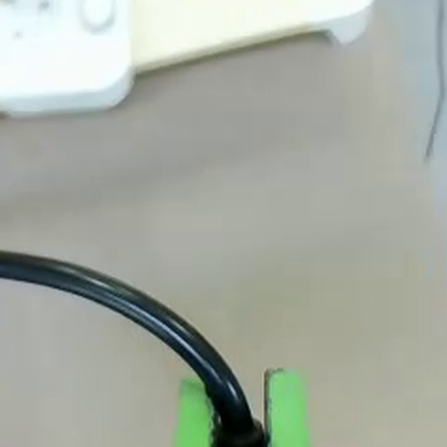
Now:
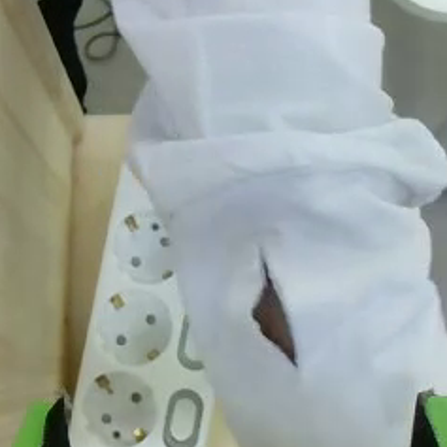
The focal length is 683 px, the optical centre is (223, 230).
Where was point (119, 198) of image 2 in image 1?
out of view
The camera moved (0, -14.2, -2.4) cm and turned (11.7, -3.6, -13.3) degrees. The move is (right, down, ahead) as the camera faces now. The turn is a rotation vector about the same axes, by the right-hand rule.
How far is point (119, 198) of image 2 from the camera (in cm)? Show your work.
Match in image 1: out of view, so can't triangulate
Depth by eye ≈ 35.2 cm
